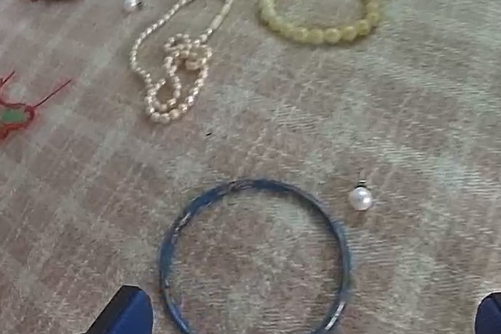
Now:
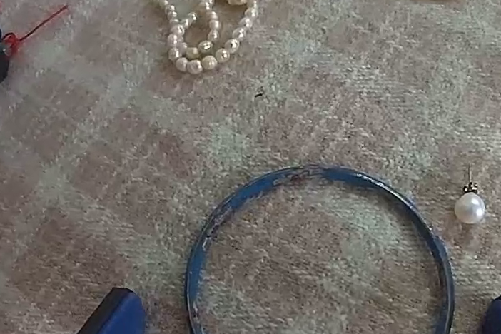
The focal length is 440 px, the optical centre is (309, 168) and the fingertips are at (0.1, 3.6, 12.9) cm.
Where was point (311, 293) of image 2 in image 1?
[245, 266]
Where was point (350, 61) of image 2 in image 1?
[274, 103]
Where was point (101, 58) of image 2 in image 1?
[99, 116]
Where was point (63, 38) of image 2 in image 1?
[70, 103]
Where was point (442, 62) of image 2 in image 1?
[345, 94]
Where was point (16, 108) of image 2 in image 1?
[38, 156]
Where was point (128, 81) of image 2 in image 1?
[119, 131]
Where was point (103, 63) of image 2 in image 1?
[100, 120]
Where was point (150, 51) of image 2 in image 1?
[134, 108]
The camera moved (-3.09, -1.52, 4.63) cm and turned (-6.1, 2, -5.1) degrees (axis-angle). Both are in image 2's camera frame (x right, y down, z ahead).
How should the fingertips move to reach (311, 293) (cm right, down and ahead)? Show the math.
In image 1: (245, 266)
Lens distortion: small
Corrected for the turn = (245, 266) rotated by (6.1, -2, 5.1) degrees = (224, 212)
Shift in x = 224 - 311 = -87 px
Pixels from centre = 224 - 309 = -85 px
Depth = (focal length * move right - pixels from centre * move ahead) / shift = (440 * (-3.09) - (-85) * 4.63) / (-87) = (-1359.6 - (-393.55)) / (-87) = -966.05 / (-87) = 11.1 cm
Right of the camera = (x - centre x) * depth / focal length = (311 - 309) * 11.1 / 440 = 0.1 cm
Down from the camera = (y - centre y) * depth / focal length = (293 - 168) * 11.1 / 440 = 3.2 cm
Offset = (right, down, depth) - fingertips = (0.1, 3.2, 11.1) - (0.1, 3.6, 12.9) = (0.0, -0.4, -1.8) cm
Would the fingertips close on that exact spot? yes
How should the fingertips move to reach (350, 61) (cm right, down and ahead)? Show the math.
In image 1: (274, 103)
Lens distortion: small
Corrected for the turn = (274, 103) rotated by (6.1, -2, 5.1) degrees = (266, 50)
Shift in x = 266 - 350 = -84 px
Pixels from centre = 266 - 309 = -43 px
Depth = (focal length * move right - pixels from centre * move ahead) / shift = (440 * (-3.09) - (-43) * 4.63) / (-84) = (-1359.6 - (-199.09)) / (-84) = -1160.51 / (-84) = 13.8 cm
Right of the camera = (x - centre x) * depth / focal length = (350 - 309) * 13.8 / 440 = 1.3 cm
Down from the camera = (y - centre y) * depth / focal length = (61 - 168) * 13.8 / 440 = -3.4 cm
Offset = (right, down, depth) - fingertips = (1.3, -3.4, 13.8) - (0.1, 3.6, 12.9) = (1.2, -7.0, 0.9) cm
Would the fingertips close on that exact spot? no
